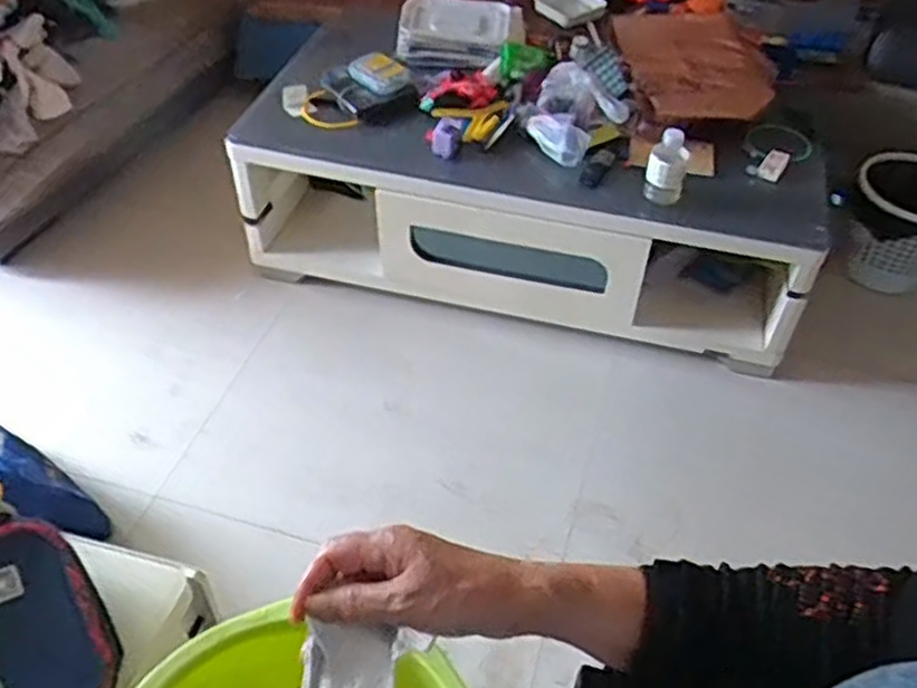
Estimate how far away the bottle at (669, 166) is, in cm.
162.8
